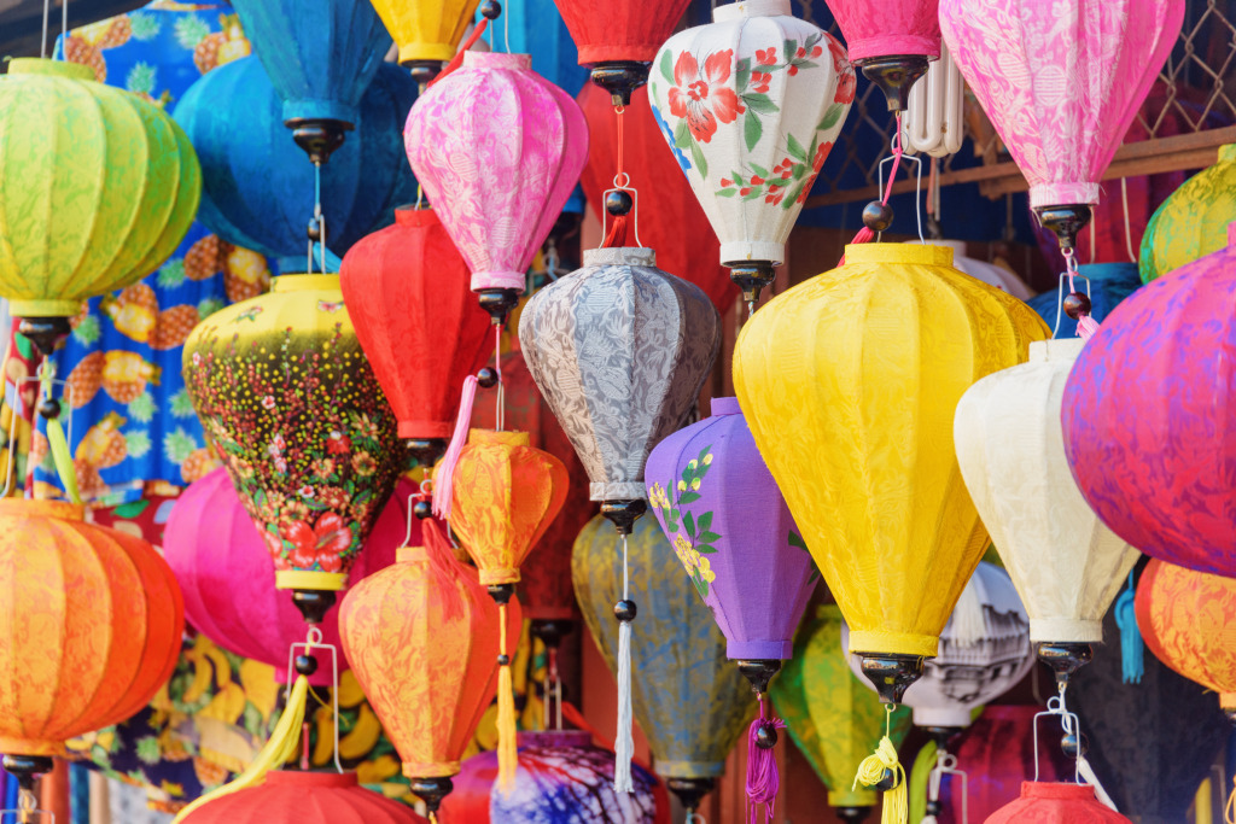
Prompt: 6 m: is the pink silk lantern at x=497, y=162 farther than that from the camera? True or false?
Response: false

Prompt: Find the distance between the lantern with floral embroidery at x=298, y=427 and the camera. [metres]
Response: 2.79

Prompt: The silk lantern at x=879, y=432 and the orange silk lantern at x=503, y=535: which of them is farther from the lens?
Response: orange silk lantern

Prompt: Please determine how far apart the silk lantern at x=879, y=432 and the lantern with floral embroidery at x=298, y=427 are. [metres]
Response: 0.83

Prompt: Say the depth of point x=71, y=611. [metres]
Response: 2.79

Prompt: How far is the orange silk lantern at x=503, y=535 from the pink silk lantern at x=497, y=162? [metres]
Response: 0.36

